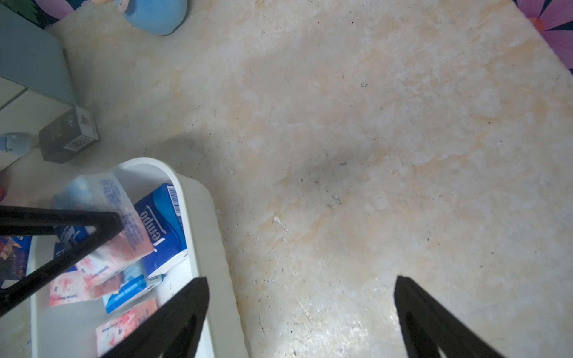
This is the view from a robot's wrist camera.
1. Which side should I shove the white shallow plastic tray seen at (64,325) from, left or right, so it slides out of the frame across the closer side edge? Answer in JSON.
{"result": "right"}
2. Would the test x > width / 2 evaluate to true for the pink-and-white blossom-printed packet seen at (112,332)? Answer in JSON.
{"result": "no"}
